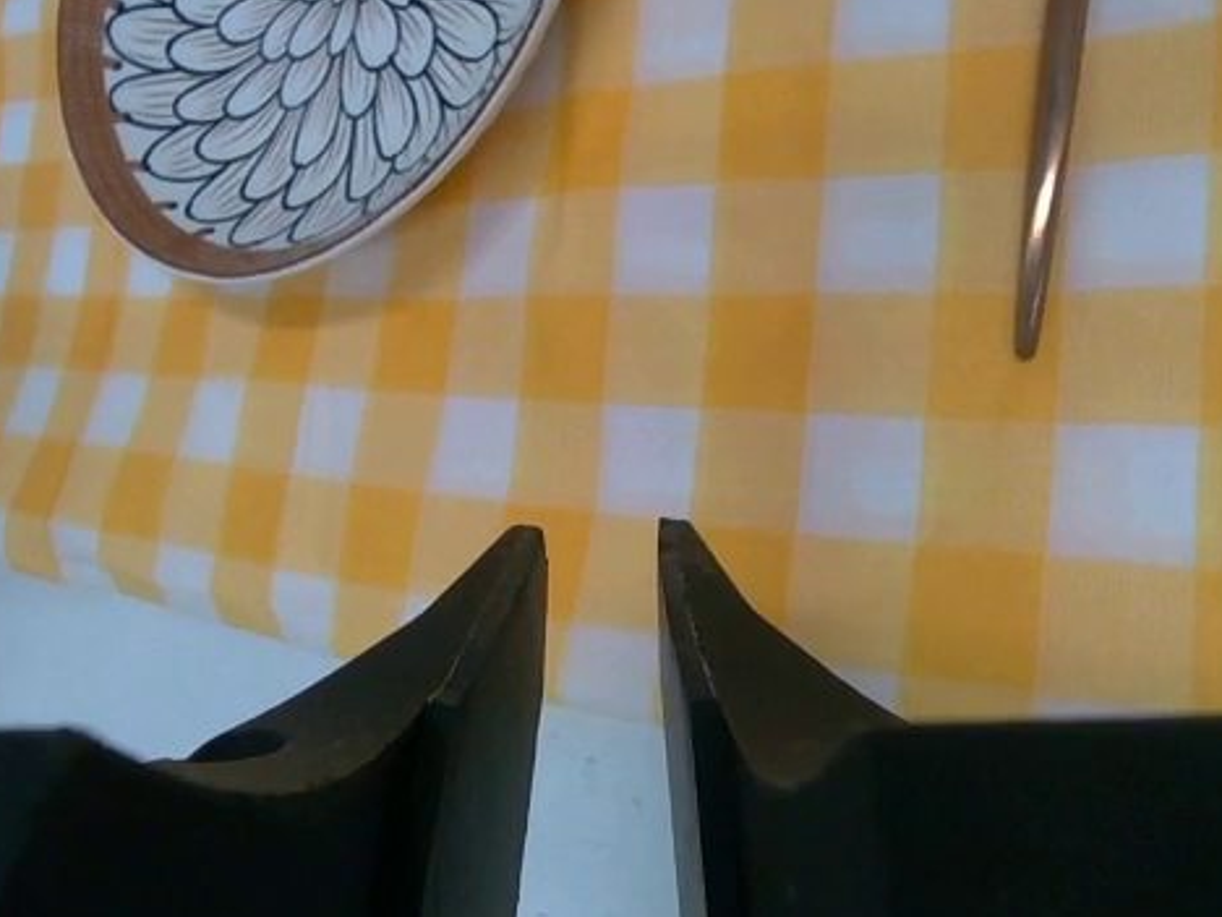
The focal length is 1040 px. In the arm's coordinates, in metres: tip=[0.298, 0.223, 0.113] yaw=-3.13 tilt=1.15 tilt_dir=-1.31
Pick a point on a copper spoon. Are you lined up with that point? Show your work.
Copper spoon: pixel (1058, 66)
Where the gripper would land, going straight down: (806, 573)
Offset right in the picture ≈ 0.061 m
Offset up in the picture ≈ 0.097 m
Picture right, in the arm's axes = (cos(yaw), sin(yaw)) = (cos(-3.13), sin(-3.13)) = (-1.000, -0.012)
Picture up, in the arm's axes = (-sin(yaw), cos(yaw)) = (0.012, -1.000)
Move = offset right × picture right + offset up × picture up = 0.061 × (-1.000, -0.012) + 0.097 × (0.012, -1.000) = (-0.060, -0.098) m
Goal = tip + move = (0.298, 0.223) + (-0.060, -0.098) = (0.238, 0.125) m
Length of the move = √((-0.060)² + (-0.098)²) = 0.115 m
Lined up (within 0.02 m)? 0.115 ≥ 0.02, so no
